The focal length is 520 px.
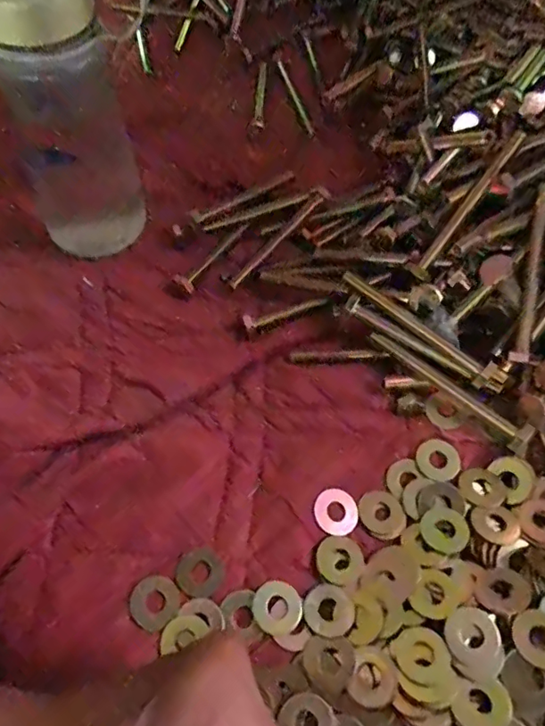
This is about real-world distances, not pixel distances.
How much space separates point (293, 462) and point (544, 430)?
0.486 feet

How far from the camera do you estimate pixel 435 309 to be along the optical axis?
32.8 centimetres

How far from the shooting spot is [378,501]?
0.294 meters

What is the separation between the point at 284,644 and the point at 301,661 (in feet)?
0.036

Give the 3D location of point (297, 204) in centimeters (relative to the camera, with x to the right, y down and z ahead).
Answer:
(1.8, -11.7, 38.6)

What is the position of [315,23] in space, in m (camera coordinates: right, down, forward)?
(0.041, -0.326, 0.502)

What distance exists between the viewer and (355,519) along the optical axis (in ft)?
0.943

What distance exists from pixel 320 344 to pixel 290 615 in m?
0.161

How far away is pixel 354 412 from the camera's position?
32.1cm

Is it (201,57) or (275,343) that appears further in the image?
(201,57)

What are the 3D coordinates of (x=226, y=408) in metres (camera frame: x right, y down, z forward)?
(-0.028, 0.028, 0.316)

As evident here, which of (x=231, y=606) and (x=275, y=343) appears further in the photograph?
(x=275, y=343)

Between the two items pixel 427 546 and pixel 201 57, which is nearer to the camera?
pixel 427 546

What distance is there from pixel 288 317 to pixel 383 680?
8.25 inches

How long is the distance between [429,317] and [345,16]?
1.104 ft

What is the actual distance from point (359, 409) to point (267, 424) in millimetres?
58

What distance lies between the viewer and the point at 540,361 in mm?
312

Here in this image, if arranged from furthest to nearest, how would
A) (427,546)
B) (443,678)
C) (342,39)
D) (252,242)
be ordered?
(342,39), (252,242), (427,546), (443,678)

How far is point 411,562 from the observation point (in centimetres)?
27.3

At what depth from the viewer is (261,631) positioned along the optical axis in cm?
25.5

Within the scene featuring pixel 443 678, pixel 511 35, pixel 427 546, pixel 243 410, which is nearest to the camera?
pixel 443 678

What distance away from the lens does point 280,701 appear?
0.241 metres

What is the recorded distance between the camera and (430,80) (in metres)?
0.410
